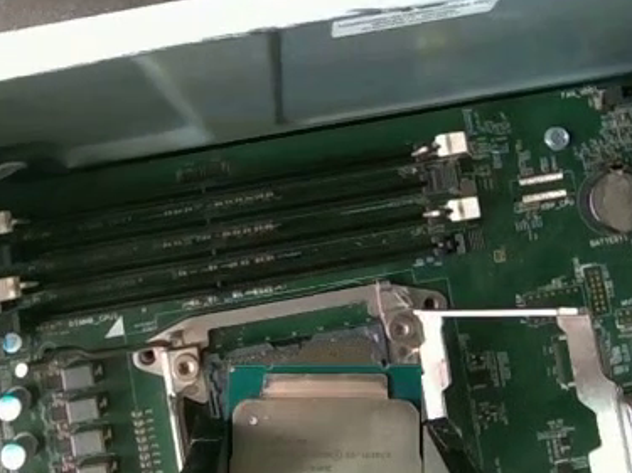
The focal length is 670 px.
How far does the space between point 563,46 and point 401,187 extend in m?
0.068

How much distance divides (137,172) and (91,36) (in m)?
0.151

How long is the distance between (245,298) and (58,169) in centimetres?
7.6

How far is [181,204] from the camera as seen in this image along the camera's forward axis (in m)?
0.217

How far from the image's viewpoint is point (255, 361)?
0.214 metres

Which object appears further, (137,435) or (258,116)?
(137,435)

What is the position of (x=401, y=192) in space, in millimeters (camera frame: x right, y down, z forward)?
(28, -15, 218)

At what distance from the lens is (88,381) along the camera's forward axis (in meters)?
0.211

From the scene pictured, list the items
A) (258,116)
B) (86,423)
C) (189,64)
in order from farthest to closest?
(86,423) > (258,116) > (189,64)

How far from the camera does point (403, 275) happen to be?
22.2 cm

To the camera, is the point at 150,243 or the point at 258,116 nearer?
the point at 258,116

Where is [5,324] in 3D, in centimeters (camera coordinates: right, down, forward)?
(-9.3, 2.6, 19.9)

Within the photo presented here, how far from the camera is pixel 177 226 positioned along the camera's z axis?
0.217m

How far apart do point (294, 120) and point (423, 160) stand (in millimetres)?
45

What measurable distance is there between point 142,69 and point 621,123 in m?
0.168

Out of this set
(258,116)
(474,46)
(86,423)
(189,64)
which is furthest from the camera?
(86,423)

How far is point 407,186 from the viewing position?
0.712 ft

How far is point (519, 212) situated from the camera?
22.4cm

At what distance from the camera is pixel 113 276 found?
0.217m

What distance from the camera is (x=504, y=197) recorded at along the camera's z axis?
224mm

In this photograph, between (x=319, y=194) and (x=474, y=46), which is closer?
(x=474, y=46)

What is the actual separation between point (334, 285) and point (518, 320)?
6.2cm

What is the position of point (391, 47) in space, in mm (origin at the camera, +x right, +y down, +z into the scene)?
(16, -40, 139)
